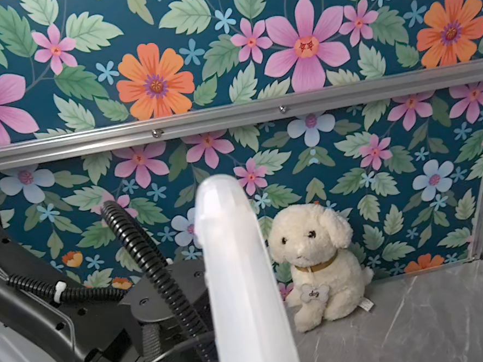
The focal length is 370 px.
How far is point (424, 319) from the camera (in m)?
0.710
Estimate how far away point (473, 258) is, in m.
0.855
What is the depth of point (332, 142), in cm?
68.2
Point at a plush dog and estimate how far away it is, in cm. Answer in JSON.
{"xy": [308, 240], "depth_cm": 65.7}
